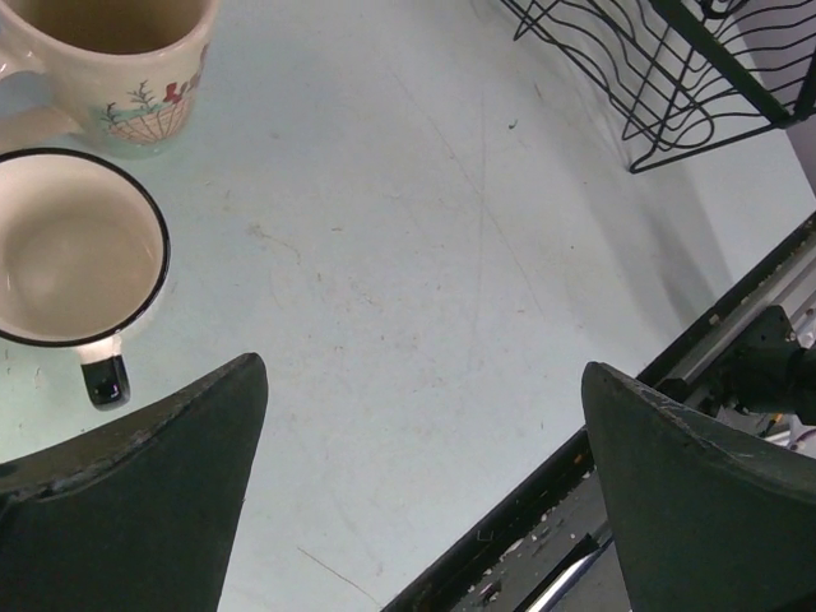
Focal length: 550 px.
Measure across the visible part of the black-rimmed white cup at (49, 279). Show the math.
Actual span ≈ 8.7 cm
Endpoints: (8, 339), (124, 172)
Span in the image = √((124 - 8)² + (339 - 172)²) = 203 px
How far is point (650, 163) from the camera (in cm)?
53.6
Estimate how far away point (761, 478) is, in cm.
7.1
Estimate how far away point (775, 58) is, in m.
0.641
